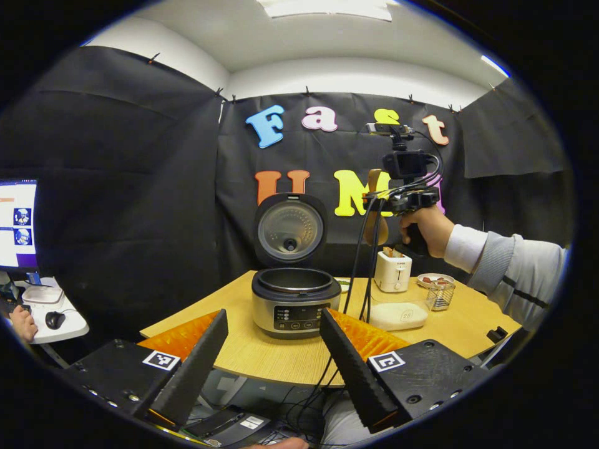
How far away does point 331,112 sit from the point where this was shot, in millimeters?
1145 mm
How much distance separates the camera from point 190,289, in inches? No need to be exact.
37 in
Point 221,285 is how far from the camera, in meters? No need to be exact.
1.13 m
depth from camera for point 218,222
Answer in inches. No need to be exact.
45 in
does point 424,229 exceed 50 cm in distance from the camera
no
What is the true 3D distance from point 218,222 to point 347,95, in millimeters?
1367 mm
